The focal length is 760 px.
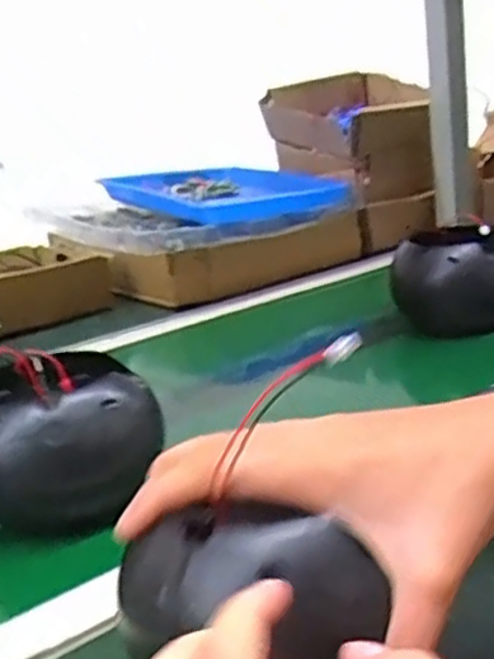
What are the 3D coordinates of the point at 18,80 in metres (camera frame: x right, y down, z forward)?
(-0.537, -0.588, 2.084)

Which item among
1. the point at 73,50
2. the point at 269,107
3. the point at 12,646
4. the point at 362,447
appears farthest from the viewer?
the point at 73,50

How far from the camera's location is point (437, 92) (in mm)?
1066

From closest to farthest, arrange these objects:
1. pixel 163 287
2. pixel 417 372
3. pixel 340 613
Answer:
pixel 340 613 → pixel 417 372 → pixel 163 287

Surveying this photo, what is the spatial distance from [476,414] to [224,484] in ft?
0.328

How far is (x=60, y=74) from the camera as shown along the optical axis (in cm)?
201.8

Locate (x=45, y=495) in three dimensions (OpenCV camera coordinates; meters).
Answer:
(-0.125, 0.107, 0.496)

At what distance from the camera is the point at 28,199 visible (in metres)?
2.364

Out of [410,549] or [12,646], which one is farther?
[12,646]

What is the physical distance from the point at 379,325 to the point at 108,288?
410mm

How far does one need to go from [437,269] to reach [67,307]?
0.507 metres

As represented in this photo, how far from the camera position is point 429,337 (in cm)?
76.3

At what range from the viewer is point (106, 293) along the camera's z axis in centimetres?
104.7

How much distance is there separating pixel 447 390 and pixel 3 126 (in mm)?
1749

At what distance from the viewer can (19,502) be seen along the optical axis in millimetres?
494

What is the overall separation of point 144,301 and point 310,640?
823 millimetres

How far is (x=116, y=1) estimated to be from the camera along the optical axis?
68.63 inches

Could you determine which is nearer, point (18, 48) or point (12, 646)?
point (12, 646)

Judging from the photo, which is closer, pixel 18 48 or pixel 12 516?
pixel 12 516

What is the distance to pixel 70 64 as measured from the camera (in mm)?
1979

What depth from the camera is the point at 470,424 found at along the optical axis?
0.913ft

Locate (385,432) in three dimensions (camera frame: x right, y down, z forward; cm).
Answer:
(5.3, 4.0, 28.5)

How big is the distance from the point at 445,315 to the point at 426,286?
1.44 inches
